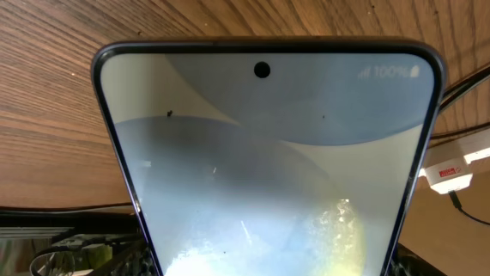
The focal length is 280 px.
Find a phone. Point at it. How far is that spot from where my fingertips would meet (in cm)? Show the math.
Where the fingertips would meet: pixel (272, 254), depth ≈ 9.5 cm
Phone: pixel (267, 172), depth ≈ 7.2 cm
Forward = object depth - fingertip depth = 7.2 - 9.5 = -2.3 cm
Right of the fingertips ≈ -0.1 cm
Down from the fingertips ≈ -2.9 cm
Straight-line distance = √(forward² + right² + down²) = √((-2.3)² + (-0.1)² + (-2.9)²) = 3.7 cm
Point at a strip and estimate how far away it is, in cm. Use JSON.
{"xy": [468, 159], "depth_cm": 36.3}
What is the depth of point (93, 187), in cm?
28.0
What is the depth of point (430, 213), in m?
0.710
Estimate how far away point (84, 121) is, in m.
0.175
